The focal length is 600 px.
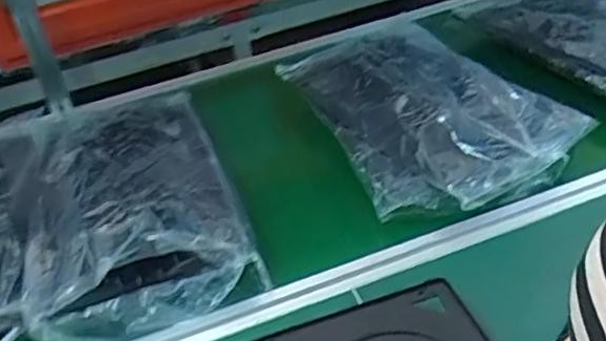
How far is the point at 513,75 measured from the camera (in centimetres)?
102.1

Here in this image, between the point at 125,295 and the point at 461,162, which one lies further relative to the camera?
the point at 461,162

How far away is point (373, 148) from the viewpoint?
87.3 cm

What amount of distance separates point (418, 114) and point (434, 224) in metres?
0.16

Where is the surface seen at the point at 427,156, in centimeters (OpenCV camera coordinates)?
(16.4, -1.8, 80.2)

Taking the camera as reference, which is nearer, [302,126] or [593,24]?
[593,24]

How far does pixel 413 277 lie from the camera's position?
744 millimetres

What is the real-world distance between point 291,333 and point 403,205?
26.2cm

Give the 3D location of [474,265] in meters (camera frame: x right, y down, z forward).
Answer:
(0.209, 0.116, 0.745)

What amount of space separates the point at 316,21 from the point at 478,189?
0.75 metres

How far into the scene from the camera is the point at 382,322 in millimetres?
628

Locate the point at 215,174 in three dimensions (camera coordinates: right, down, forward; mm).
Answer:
(-124, 6, 851)

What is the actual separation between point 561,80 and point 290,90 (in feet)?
1.71

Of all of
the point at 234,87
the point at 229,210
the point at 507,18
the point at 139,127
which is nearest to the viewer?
the point at 229,210

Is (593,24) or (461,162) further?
(593,24)

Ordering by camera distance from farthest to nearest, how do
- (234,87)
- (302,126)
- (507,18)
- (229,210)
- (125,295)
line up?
1. (302,126)
2. (234,87)
3. (507,18)
4. (229,210)
5. (125,295)

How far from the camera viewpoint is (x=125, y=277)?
707 millimetres

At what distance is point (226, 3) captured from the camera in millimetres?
1332

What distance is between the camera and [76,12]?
3.927ft

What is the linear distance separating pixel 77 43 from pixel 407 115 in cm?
75.7

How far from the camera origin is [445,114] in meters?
0.82

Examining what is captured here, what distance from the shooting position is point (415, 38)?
3.450 feet

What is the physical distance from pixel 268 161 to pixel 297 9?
35.9 cm
